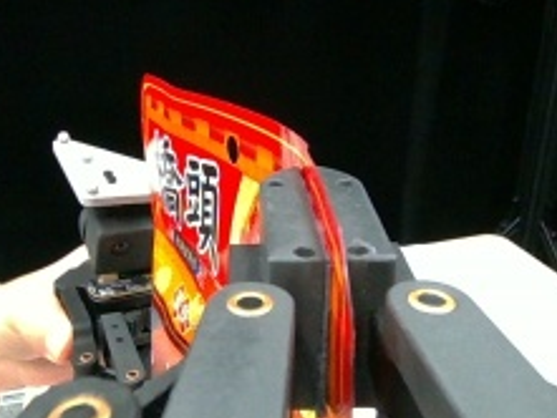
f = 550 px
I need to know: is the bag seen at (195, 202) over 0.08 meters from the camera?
yes
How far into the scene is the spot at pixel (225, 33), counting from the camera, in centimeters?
122.0
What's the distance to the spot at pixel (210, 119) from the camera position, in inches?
6.2
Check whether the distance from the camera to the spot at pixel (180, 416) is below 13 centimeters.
yes
